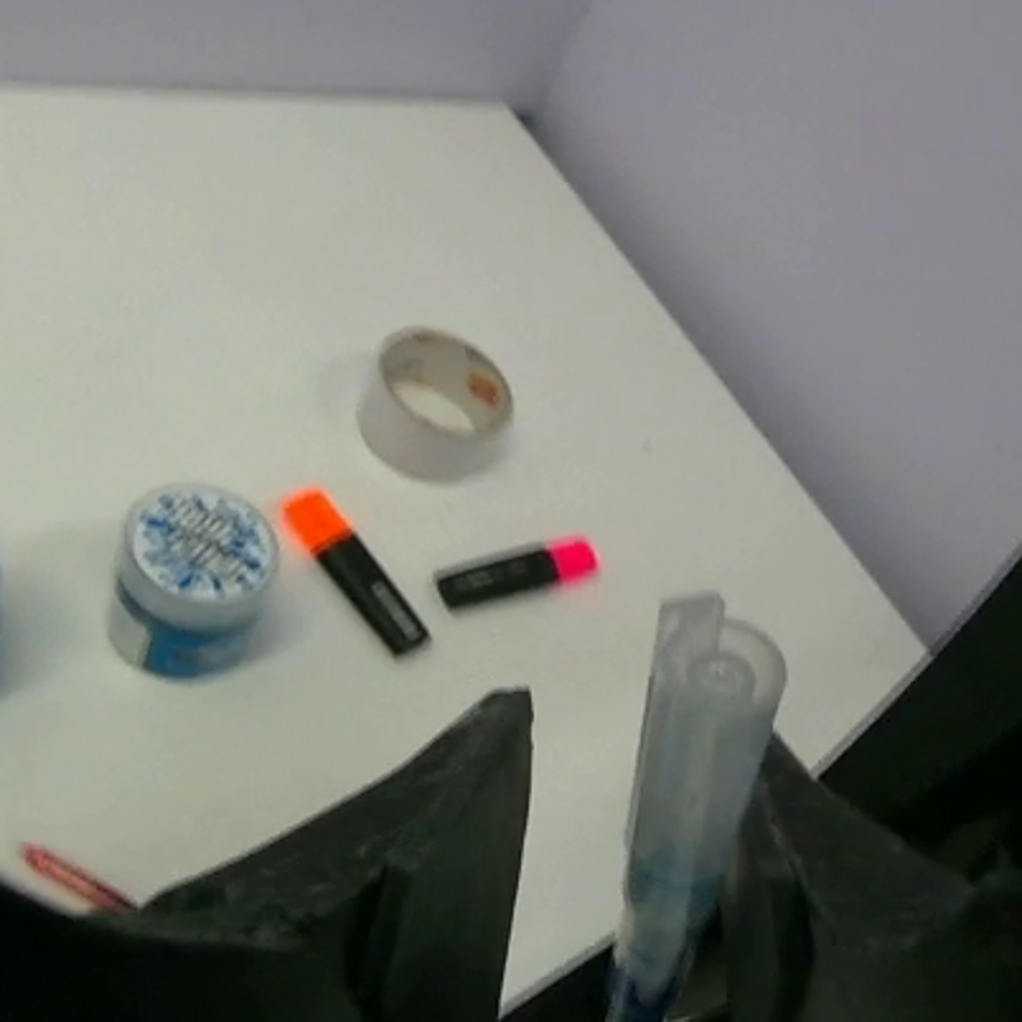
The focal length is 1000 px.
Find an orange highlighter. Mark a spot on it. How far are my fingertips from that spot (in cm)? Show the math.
Where the fingertips would meet: at (615, 720), depth ≈ 14.9 cm
Orange highlighter: at (313, 517), depth ≈ 53.9 cm
Forward = object depth - fingertip depth = 53.9 - 14.9 = 39.0 cm
Right of the fingertips ≈ -17.9 cm
Down from the fingertips ≈ -6.6 cm
Distance = √(forward² + right² + down²) = √(39.0² + (-17.9)² + (-6.6)²) = 43.4 cm
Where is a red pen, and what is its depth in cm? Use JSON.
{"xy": [36, 855], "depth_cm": 39.8}
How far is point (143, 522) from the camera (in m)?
0.425
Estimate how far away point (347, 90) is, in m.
0.765
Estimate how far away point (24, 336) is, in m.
0.521
